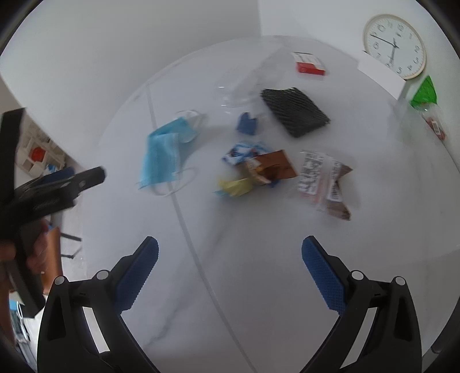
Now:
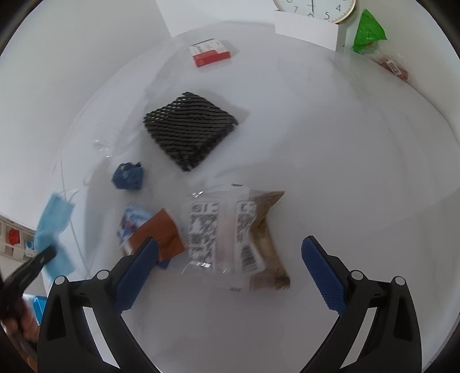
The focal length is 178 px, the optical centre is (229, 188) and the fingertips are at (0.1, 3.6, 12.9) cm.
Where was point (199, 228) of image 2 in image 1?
[310, 166]
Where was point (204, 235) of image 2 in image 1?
[313, 170]
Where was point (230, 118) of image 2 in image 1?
[324, 116]
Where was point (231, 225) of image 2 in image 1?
[329, 169]
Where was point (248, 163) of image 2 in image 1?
[332, 148]
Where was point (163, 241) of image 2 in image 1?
[282, 167]
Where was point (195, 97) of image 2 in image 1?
[301, 93]
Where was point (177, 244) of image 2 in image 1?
[290, 172]
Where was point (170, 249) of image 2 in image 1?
[285, 174]
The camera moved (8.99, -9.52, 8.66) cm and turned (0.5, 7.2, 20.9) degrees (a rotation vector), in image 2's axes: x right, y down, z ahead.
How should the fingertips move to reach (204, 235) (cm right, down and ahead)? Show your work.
In image 1: (313, 170)
Lens distortion: too large to triangulate
Depth ~ 14.4 cm
Right of the camera = (x - centre x) * depth / focal length = (204 - 229) * 14.4 / 178 = -2.0 cm
Down from the camera = (y - centre y) * depth / focal length = (235 - 188) * 14.4 / 178 = 3.8 cm
From the fingertips = (right, down, depth) - fingertips = (-2.0, 3.8, 14.4) - (0.1, 3.6, 12.9) = (-2.1, 0.2, 1.5) cm
Between the fingers? maybe
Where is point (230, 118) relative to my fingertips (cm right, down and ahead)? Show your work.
In image 1: (324, 116)
Lens distortion: too large to triangulate
Depth ~ 22.0 cm
Right of the camera ~ 0.1 cm
Down from the camera ~ -9.2 cm
From the fingertips = (right, down, depth) - fingertips = (0.1, -9.2, 22.0) - (0.1, 3.6, 12.9) = (0.0, -12.8, 9.1) cm
Between the fingers? no
